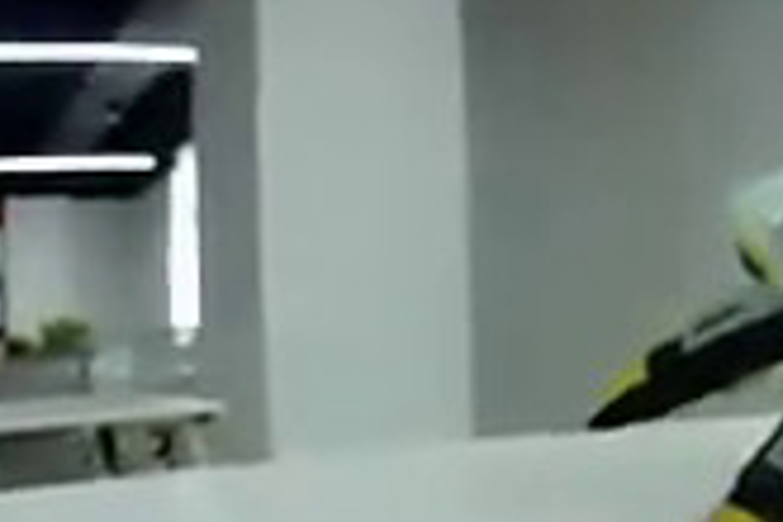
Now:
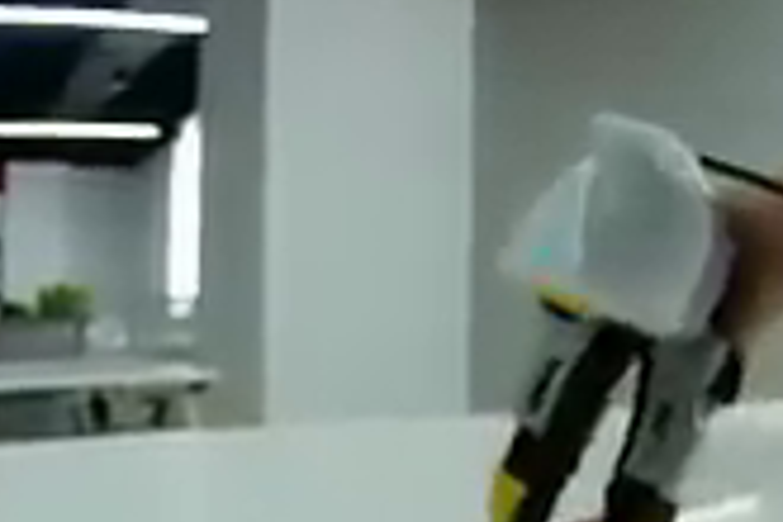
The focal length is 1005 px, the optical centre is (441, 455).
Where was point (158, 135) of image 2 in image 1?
[155, 165]
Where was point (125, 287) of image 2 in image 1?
[128, 319]
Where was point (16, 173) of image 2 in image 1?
[15, 208]
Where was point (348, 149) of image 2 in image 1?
[343, 175]
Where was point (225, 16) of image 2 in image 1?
[215, 45]
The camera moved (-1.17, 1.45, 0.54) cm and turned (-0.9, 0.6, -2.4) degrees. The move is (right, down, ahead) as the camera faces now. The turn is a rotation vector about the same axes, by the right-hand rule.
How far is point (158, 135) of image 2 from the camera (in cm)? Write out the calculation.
Same point in image 1: (155, 165)
Lens distortion: too large to triangulate
Depth ~ 508.6 cm
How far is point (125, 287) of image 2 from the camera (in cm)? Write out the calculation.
Same point in image 1: (128, 319)
Lens distortion: too large to triangulate
Depth ~ 516.0 cm
